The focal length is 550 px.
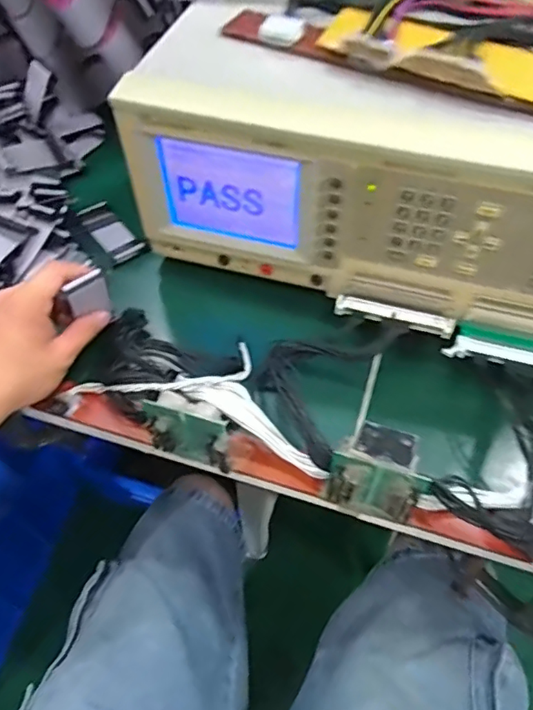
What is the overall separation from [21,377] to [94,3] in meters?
0.377

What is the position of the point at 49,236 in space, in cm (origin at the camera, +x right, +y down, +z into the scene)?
(-21.2, -11.6, 53.7)

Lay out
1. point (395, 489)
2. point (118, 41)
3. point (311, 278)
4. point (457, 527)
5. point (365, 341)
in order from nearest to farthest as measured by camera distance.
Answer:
point (395, 489)
point (457, 527)
point (365, 341)
point (311, 278)
point (118, 41)

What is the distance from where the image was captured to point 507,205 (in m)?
0.392

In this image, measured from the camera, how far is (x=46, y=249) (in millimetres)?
538

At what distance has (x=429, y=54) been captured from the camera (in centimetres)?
39.6

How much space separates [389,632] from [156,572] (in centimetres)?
24.2

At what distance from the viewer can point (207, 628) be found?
0.544m

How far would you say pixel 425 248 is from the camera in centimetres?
44.4

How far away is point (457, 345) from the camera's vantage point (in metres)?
0.463

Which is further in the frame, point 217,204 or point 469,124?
point 217,204

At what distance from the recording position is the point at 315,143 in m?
0.399

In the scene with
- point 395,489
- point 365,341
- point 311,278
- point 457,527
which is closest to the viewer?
point 395,489

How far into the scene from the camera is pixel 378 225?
440mm

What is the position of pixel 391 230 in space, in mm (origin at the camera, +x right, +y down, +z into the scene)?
(101, -100, 439)

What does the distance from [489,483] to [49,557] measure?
91.0 cm

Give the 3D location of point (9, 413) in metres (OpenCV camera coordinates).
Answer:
(-0.202, 0.046, 0.430)

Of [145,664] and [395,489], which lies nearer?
[395,489]

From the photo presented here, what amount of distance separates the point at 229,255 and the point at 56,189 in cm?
24.9

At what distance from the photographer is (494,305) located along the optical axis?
1.545 feet

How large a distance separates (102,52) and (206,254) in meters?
0.255

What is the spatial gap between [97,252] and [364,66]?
305 millimetres

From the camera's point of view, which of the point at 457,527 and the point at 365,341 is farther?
the point at 365,341
